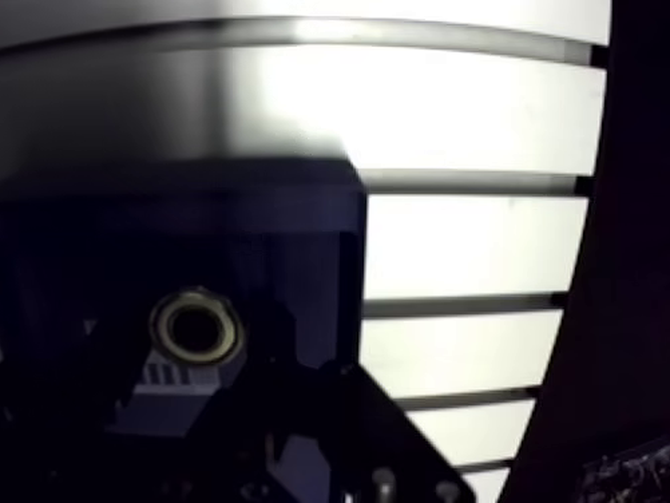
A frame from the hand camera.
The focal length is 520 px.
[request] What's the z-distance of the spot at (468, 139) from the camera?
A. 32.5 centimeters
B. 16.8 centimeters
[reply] B. 16.8 centimeters
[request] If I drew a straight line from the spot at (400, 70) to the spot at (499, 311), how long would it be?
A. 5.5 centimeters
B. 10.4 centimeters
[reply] B. 10.4 centimeters
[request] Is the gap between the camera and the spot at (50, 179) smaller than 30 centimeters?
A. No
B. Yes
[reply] B. Yes
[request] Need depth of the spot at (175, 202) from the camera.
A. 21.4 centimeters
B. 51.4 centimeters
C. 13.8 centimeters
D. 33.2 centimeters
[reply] C. 13.8 centimeters
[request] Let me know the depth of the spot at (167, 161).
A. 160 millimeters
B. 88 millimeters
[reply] A. 160 millimeters
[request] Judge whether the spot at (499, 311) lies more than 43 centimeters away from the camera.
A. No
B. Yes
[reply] A. No
